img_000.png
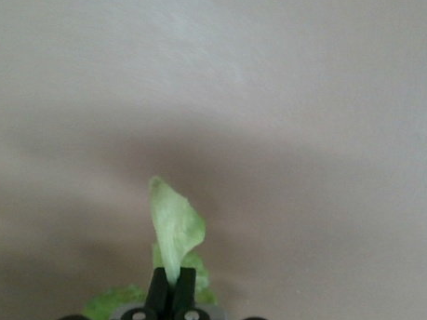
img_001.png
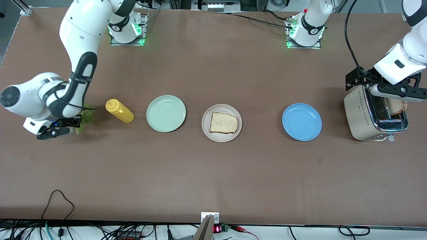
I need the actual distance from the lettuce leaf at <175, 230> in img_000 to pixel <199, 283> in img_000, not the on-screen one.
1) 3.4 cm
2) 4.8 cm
1)
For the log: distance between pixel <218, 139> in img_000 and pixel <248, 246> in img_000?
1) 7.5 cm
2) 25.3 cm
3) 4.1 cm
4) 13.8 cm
1)
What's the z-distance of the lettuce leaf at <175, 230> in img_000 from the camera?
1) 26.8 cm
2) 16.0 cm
2)
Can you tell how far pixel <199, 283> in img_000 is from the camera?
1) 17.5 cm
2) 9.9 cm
1)
